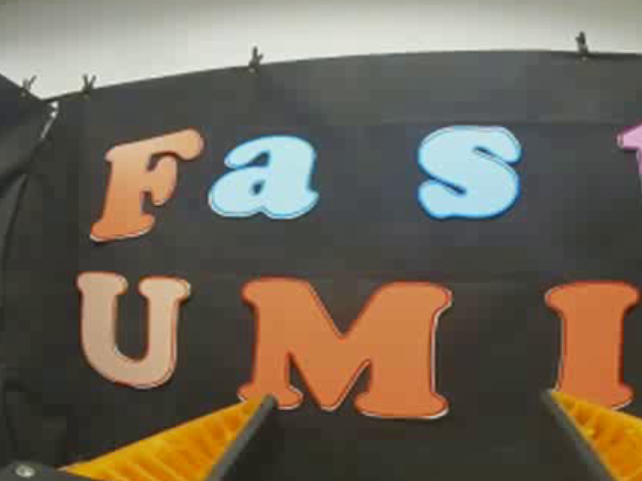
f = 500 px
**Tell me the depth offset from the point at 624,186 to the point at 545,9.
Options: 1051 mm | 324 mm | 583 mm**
583 mm

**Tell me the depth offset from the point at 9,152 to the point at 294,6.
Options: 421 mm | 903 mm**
421 mm

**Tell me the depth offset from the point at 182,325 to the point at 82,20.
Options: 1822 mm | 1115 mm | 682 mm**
682 mm

